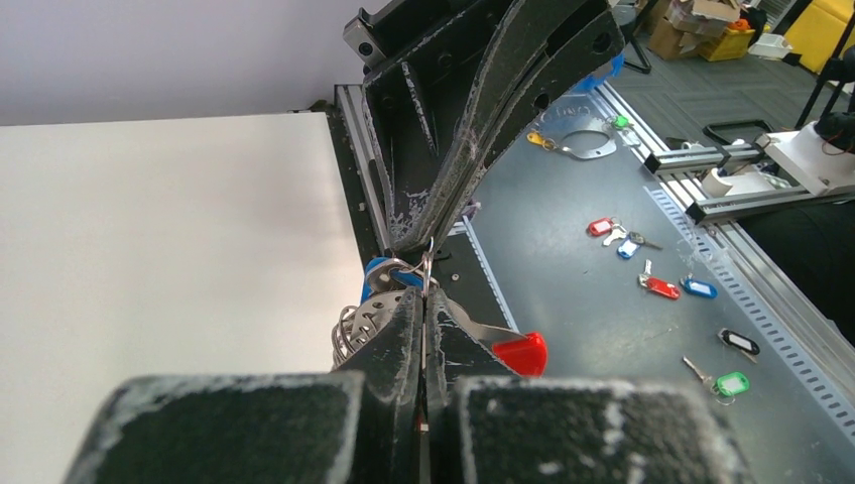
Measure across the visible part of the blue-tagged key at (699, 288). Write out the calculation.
True size ~ 5.0 cm
Opposite edges: (681, 279), (715, 296)
Size in the image = sqrt((715 - 681)**2 + (296 - 279)**2) = 38 px
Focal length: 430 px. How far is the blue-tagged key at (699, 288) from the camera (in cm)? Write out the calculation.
Distance = focal length * true size / size in the image = 430 * 5.0 / 38 = 56.6 cm
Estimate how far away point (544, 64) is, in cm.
16.3
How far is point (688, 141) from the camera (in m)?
2.356
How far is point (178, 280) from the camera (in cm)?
50.2
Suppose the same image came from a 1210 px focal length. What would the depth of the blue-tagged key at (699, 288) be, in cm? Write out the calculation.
Distance = focal length * true size / size in the image = 1210 * 5.0 / 38 = 159.2 cm
